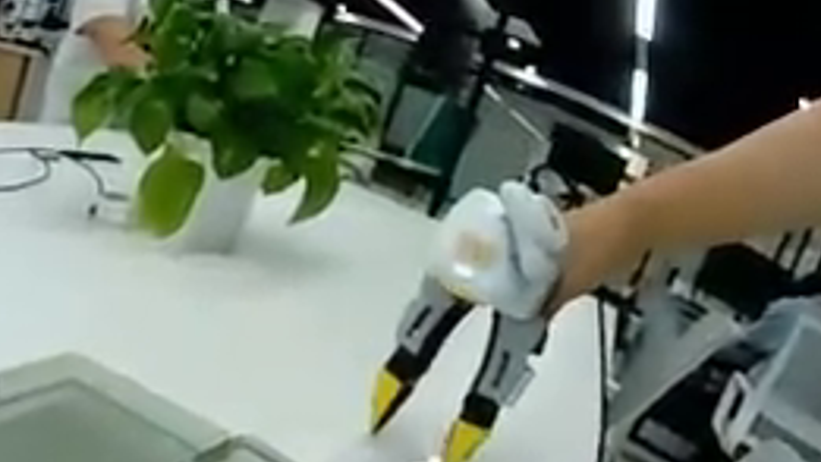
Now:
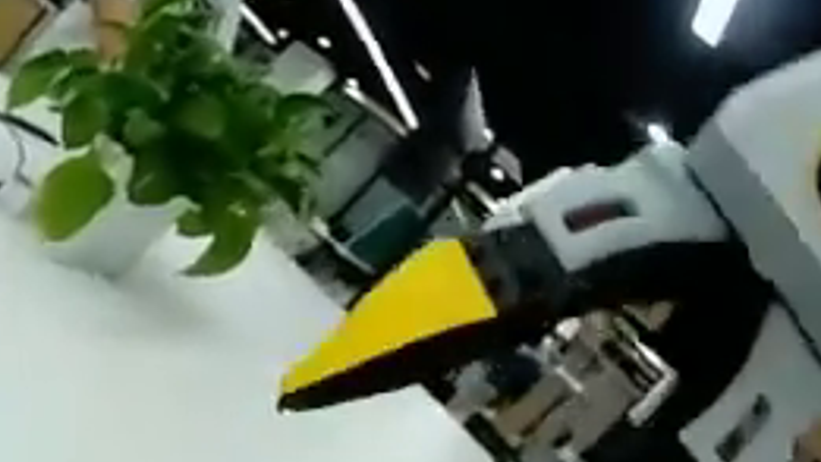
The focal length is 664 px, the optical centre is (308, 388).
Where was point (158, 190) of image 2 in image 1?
[241, 158]
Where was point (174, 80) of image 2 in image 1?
[214, 60]
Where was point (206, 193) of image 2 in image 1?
[283, 146]
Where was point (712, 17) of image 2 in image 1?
out of view
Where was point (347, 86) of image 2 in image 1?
[338, 13]
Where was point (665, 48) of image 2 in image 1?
out of view
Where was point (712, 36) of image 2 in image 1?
out of view
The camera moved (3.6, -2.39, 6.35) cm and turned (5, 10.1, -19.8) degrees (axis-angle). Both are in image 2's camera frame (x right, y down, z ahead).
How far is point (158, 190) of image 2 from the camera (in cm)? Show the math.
Same point in image 1: (241, 158)
Lens distortion: too large to triangulate
Depth by eye ≈ 62.6 cm
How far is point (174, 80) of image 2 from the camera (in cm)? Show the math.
Same point in image 1: (214, 60)
Lens distortion: too large to triangulate
Depth by eye ≈ 59.5 cm
